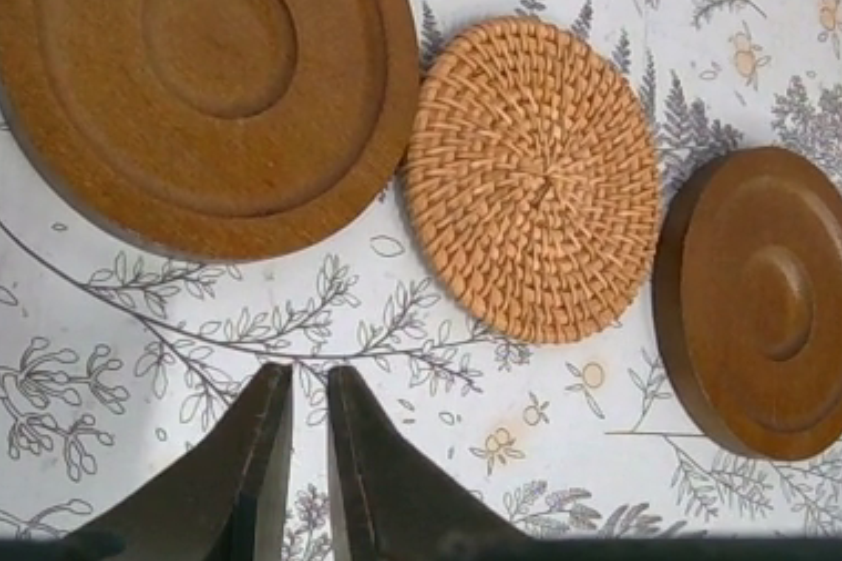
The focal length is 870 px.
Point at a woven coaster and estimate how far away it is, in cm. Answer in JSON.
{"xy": [530, 169], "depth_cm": 25.3}
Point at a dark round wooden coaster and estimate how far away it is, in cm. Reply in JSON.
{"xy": [200, 29], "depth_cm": 20.7}
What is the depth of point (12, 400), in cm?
18.5
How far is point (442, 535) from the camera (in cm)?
7.9
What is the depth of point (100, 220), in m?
0.190
